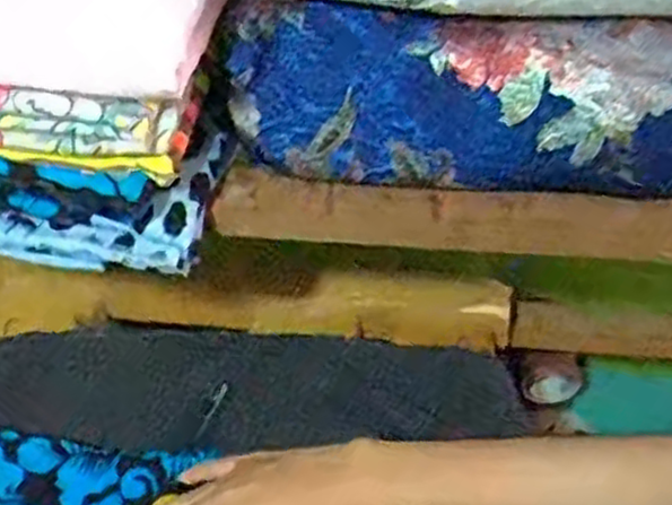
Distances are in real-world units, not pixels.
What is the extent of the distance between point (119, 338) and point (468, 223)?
0.352 metres

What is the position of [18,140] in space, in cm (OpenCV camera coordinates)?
(-15.6, -5.5, 41.1)

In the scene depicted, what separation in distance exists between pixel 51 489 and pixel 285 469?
0.629 feet

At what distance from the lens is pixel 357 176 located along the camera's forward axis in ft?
1.487

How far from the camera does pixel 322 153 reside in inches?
17.35

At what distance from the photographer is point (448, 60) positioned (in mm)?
410

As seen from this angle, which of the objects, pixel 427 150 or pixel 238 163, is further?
pixel 238 163

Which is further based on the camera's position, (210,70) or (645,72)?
(210,70)

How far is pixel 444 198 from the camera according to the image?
45.1cm

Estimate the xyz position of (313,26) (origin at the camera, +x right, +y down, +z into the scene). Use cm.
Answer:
(-1.1, -11.3, 42.4)

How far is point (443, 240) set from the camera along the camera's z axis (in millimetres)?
448

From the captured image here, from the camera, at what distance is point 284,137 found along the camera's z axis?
1.435 feet

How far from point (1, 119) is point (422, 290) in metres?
0.363

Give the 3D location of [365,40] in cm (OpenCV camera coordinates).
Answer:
(1.4, -10.4, 41.4)

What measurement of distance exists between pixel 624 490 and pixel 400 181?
20.5 cm

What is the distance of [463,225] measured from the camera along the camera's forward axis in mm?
443

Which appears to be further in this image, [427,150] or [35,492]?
[35,492]

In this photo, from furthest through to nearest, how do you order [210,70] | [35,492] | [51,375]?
[51,375] → [35,492] → [210,70]

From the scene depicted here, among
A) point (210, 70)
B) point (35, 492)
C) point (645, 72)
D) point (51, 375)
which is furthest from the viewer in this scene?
point (51, 375)

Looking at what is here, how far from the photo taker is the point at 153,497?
569 millimetres

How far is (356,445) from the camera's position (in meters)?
0.487

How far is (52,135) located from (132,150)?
0.041 meters

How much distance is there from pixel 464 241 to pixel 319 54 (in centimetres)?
12.3
